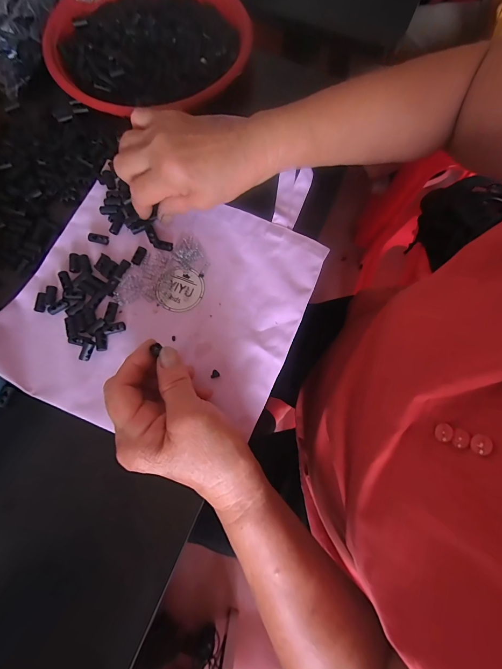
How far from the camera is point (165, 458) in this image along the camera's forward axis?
0.206 metres

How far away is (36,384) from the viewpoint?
28.7 centimetres

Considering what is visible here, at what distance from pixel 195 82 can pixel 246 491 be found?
418 millimetres

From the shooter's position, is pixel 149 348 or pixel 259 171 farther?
pixel 259 171

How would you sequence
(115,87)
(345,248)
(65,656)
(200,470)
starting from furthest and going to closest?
1. (345,248)
2. (65,656)
3. (115,87)
4. (200,470)

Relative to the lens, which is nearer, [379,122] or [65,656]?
[379,122]

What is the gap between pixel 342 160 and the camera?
0.984 ft

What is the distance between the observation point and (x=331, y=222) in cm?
103.8

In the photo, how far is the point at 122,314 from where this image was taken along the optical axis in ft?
1.008

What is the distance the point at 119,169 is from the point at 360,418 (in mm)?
301

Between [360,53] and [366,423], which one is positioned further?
[360,53]

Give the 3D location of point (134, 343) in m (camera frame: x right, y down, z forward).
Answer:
(-0.109, 0.008, 0.299)

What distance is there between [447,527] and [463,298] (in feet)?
0.487

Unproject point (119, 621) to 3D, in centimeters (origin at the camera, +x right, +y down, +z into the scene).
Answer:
(-18.9, 41.7, 47.5)

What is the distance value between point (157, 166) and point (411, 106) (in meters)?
0.232

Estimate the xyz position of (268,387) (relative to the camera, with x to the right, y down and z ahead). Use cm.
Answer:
(1.7, 4.9, 28.7)

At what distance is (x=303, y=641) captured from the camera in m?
0.225

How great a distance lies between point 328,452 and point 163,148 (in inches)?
11.95

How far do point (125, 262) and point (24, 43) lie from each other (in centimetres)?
29.5

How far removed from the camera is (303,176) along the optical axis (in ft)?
1.071

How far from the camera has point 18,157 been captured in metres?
0.334

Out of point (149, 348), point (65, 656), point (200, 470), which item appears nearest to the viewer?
point (200, 470)

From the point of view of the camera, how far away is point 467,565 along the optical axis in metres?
0.156
